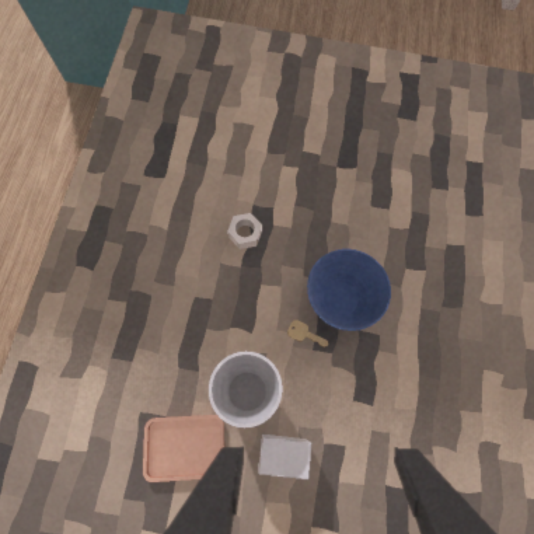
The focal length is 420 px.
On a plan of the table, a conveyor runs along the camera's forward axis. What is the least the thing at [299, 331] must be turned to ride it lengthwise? Approximately 69°.
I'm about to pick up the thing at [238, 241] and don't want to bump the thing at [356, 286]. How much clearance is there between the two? Approximately 0.08 meters.
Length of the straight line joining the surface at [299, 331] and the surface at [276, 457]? Approximately 0.15 meters.
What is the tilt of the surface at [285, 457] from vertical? Approximately 90°.
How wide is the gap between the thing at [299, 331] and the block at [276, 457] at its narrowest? Approximately 0.11 meters.
